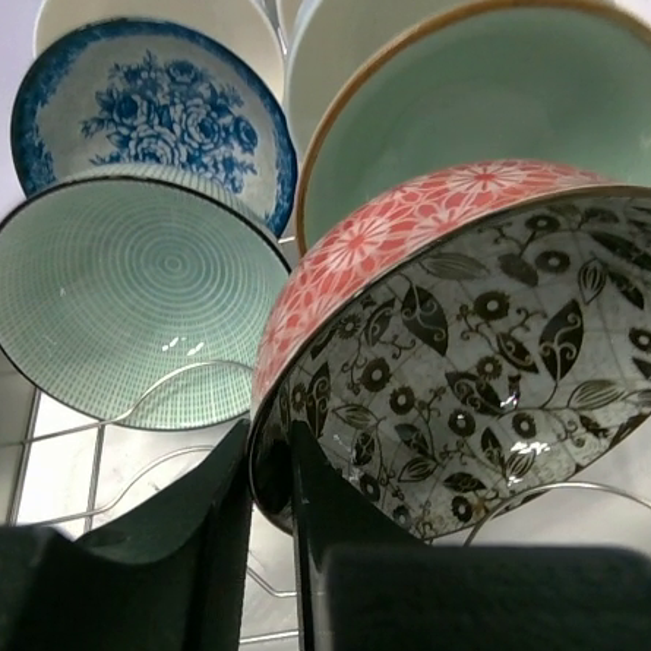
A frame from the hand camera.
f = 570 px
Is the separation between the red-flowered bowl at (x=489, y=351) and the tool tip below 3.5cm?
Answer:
Nope.
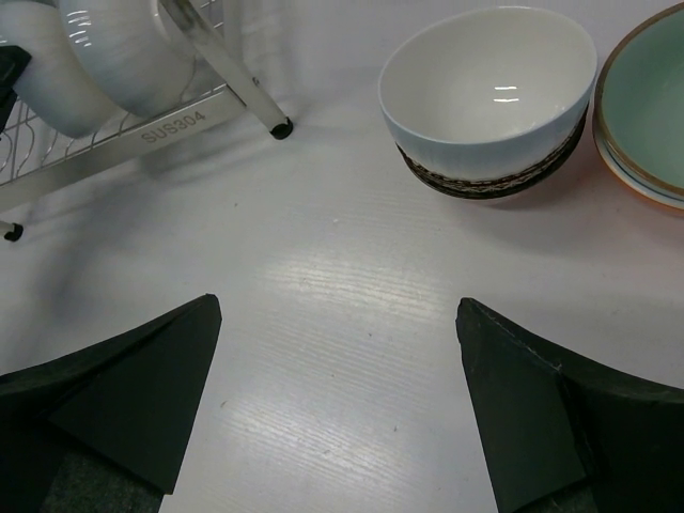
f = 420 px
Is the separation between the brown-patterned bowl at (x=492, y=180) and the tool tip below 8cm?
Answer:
Nope.
